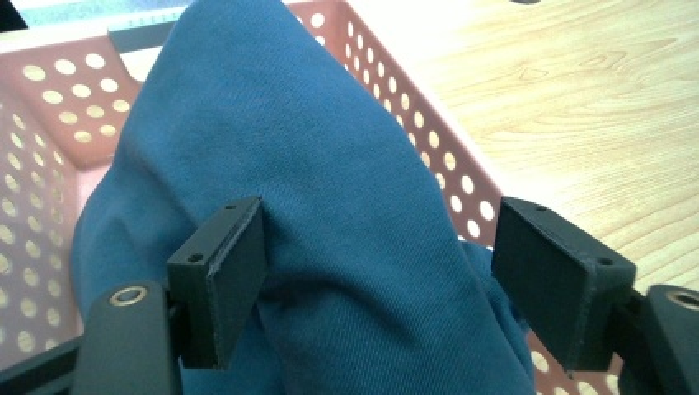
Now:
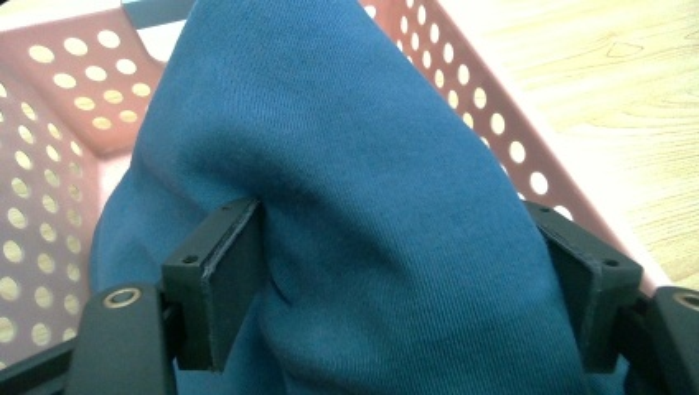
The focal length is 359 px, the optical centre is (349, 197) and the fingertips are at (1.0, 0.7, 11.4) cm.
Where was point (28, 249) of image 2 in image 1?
[18, 235]
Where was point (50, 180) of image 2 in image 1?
[36, 181]
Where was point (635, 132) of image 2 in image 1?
[544, 136]
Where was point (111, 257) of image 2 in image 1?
[92, 245]
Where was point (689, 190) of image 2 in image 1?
[587, 179]
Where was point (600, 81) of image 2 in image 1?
[516, 98]
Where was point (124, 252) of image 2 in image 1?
[106, 239]
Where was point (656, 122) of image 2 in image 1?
[560, 128]
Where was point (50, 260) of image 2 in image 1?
[36, 247]
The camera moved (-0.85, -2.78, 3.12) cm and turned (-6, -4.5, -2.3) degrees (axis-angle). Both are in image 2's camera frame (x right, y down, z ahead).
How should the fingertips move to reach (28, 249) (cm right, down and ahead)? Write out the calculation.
Same point in image 1: (18, 235)
Lens distortion: small
Without the rotation = (18, 235) rotated by (6, 4.5, 2.3) degrees = (67, 184)
Parallax in y = 184 − 249 = -65 px
Pixels from centre = 184 − 197 = -13 px
Depth = (focal length × move down − pixels from centre × move ahead) ÷ parallax = (359 × (-2.78) − (-13) × 3.12) ÷ (-65) = (-998.02 − (-40.56)) ÷ (-65) = -957.46 ÷ (-65) = 14.7 cm
Right of the camera ≈ -13.3 cm
Down from the camera ≈ 2.1 cm
Offset = (right, down, depth) − fingertips = (-13.3, 2.1, 14.7) − (1.0, 0.7, 11.4) = (-14.3, 1.4, 3.3) cm
Between the fingers? no
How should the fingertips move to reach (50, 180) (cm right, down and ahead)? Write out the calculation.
Same point in image 1: (36, 181)
Lens distortion: small
Without the rotation = (36, 181) rotated by (6, 4.5, 2.3) degrees = (81, 134)
Parallax in y = 134 − 180 = -46 px
Pixels from centre = 134 − 197 = -63 px
Depth = (focal length × move down − pixels from centre × move ahead) ÷ parallax = (359 × (-2.78) − (-63) × 3.12) ÷ (-46) = (-998.02 − (-196.56)) ÷ (-46) = -801.46 ÷ (-46) = 17.4 cm
Right of the camera ≈ -14.7 cm
Down from the camera ≈ -0.9 cm
Offset = (right, down, depth) − fingertips = (-14.7, -0.9, 17.4) − (1.0, 0.7, 11.4) = (-15.7, -1.6, 6.0) cm
Between the fingers? no
